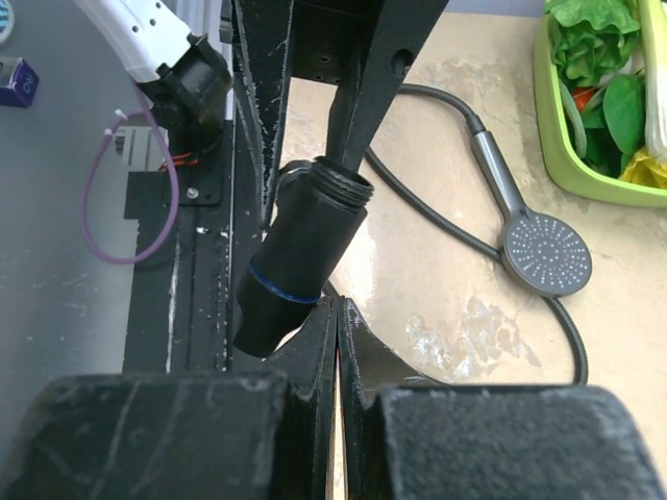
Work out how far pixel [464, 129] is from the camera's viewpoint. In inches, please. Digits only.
23.8
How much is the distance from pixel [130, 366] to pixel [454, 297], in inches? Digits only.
15.2
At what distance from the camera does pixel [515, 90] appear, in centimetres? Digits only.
63.9
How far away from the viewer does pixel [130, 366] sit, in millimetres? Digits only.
445
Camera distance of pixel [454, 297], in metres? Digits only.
0.519
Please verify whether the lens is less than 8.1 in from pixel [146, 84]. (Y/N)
N.
